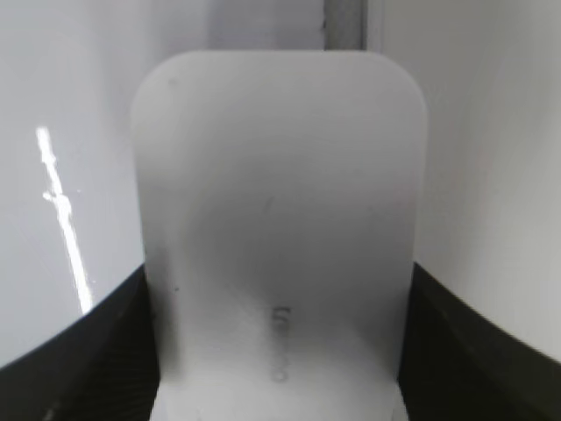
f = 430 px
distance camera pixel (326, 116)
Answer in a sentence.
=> The picture puts pixel (326, 116) at a depth of 87 millimeters.
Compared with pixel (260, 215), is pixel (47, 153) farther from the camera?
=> yes
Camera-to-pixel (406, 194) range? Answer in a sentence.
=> Pixel (406, 194) sits 93 millimeters from the camera.
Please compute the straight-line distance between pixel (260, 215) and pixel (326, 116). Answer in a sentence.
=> Measured in 3D, the distance from pixel (260, 215) to pixel (326, 116) is 25 millimeters.
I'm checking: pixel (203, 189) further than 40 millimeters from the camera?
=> yes
